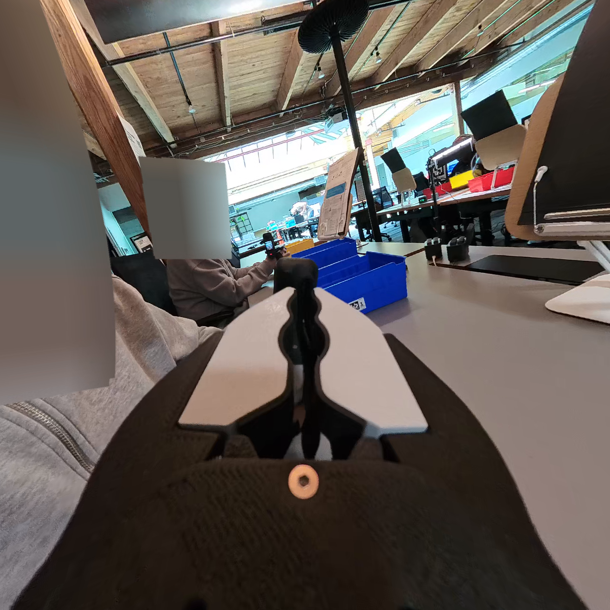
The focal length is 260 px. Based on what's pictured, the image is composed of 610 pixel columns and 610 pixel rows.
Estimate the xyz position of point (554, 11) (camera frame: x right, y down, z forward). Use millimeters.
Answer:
(4760, -5610, 4888)

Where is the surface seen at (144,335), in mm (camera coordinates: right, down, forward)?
(-222, 42, 353)

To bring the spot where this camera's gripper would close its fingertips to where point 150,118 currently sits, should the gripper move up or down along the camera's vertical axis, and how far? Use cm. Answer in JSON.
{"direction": "up", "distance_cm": 300.7}

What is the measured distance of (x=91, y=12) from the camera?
1.605m

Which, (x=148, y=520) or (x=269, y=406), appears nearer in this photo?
(x=148, y=520)

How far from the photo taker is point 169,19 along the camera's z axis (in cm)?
171.4

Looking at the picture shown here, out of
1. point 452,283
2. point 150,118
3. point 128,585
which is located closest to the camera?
point 128,585

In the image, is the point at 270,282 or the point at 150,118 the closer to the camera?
the point at 270,282

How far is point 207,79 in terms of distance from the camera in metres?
4.145

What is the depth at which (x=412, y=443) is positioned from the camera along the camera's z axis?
62 mm

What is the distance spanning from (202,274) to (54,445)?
3.246 ft

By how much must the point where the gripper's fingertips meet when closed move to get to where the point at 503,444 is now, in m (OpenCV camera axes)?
(0.198, 0.146, 0.109)

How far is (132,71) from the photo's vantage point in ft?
10.338

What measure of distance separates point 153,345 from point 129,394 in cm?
9.4

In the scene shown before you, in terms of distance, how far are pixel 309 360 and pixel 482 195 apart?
89.57 inches

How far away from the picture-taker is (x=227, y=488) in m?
0.049

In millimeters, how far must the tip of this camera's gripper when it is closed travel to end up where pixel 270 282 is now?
1183

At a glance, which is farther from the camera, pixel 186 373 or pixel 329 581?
pixel 186 373

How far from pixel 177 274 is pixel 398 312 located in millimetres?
999

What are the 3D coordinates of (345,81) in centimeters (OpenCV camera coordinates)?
(23.9, -133.3, 152.5)

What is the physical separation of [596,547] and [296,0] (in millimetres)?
2848

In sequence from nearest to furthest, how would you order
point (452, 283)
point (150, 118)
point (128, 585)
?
point (128, 585) < point (452, 283) < point (150, 118)

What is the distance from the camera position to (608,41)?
1.071 feet

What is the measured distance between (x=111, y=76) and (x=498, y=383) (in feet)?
17.173

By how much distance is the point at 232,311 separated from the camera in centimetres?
121.3

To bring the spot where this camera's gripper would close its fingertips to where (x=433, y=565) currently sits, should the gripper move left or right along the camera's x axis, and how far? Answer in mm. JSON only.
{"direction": "right", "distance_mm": 21}

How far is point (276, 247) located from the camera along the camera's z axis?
4.419 ft
